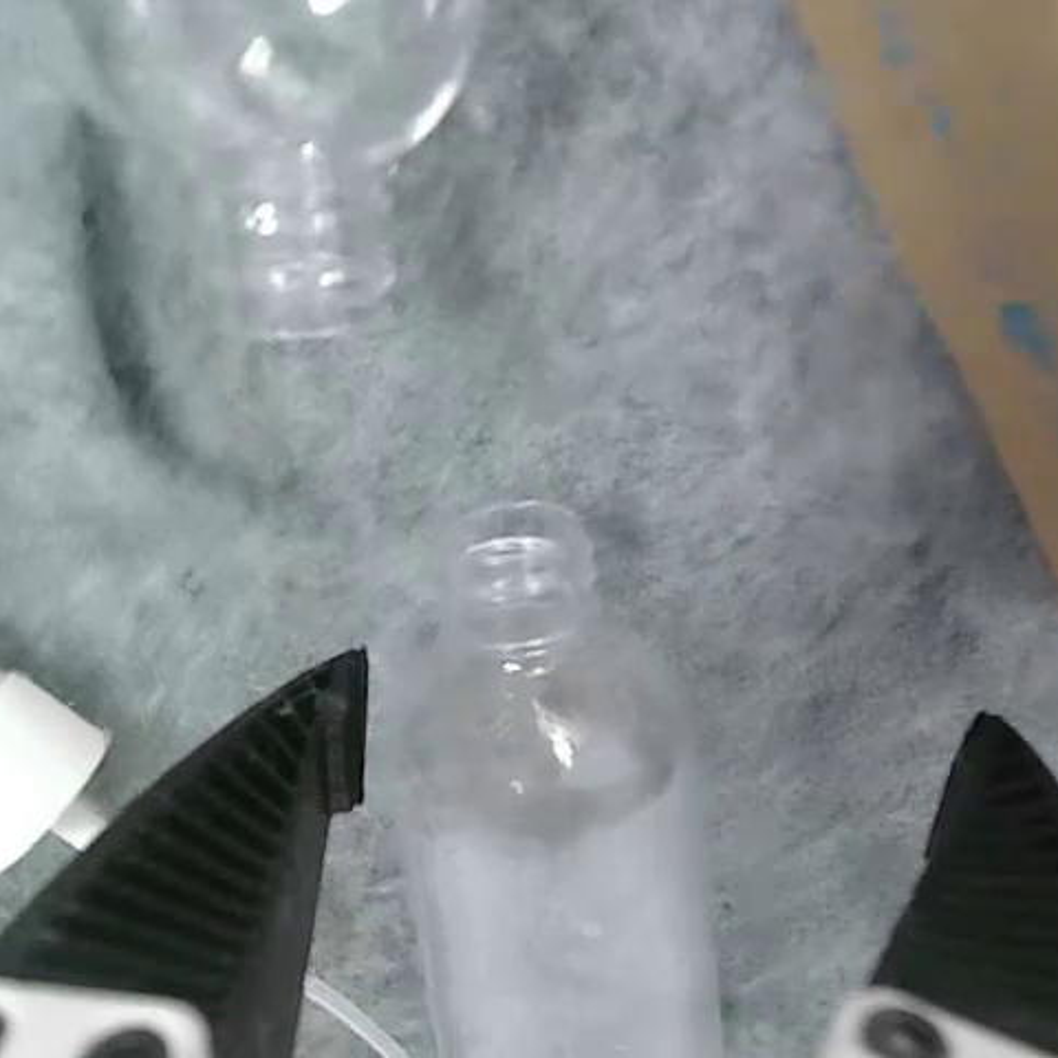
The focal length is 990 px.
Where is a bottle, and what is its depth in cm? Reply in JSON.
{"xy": [547, 805], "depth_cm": 15.8}
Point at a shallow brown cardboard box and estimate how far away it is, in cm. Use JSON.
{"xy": [1001, 120], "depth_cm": 8.1}
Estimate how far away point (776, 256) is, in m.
0.131
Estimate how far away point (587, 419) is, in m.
0.138
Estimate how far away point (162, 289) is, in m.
0.126
